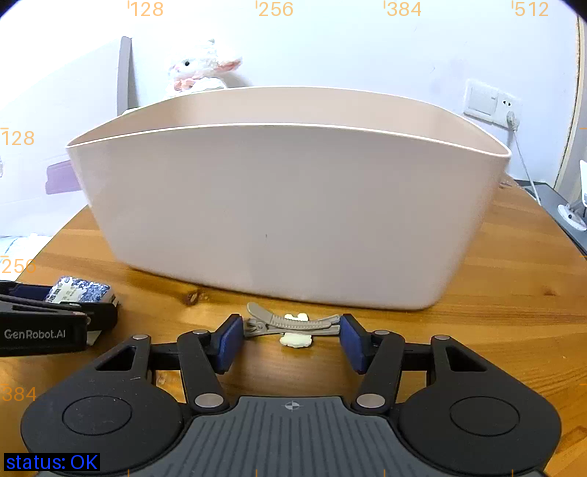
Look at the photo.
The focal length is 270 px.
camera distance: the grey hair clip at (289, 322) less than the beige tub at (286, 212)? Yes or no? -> No.
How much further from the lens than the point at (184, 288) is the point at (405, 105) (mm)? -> Around 42 mm.
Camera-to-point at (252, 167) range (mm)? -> Around 109 mm.
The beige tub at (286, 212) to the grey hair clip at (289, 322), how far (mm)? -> Around 70 mm.
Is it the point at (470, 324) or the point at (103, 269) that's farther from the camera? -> The point at (103, 269).
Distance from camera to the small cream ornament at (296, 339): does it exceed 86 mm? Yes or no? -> Yes.
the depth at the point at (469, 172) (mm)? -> Around 91 mm.
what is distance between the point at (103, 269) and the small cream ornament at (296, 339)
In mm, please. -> Around 189 mm.
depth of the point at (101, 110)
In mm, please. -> Around 459 mm.
